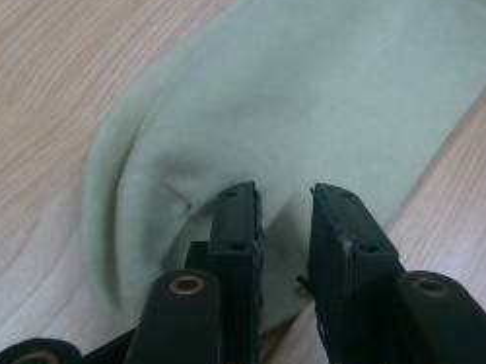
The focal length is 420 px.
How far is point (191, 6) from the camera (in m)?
0.143
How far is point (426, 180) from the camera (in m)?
0.121
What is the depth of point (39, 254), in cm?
11.2
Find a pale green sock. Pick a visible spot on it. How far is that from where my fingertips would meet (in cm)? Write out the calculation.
Where the fingertips would meet: pixel (281, 234), depth: about 11.4 cm
Pale green sock: pixel (321, 88), depth: about 11.6 cm
Ahead = object depth - fingertip depth = 11.6 - 11.4 = 0.2 cm
Right of the fingertips: about 1.1 cm
Down from the fingertips: about -4.0 cm
Straight-line distance = sqrt(ahead^2 + right^2 + down^2) = sqrt(0.2^2 + 1.1^2 + (-4.0)^2) = 4.2 cm
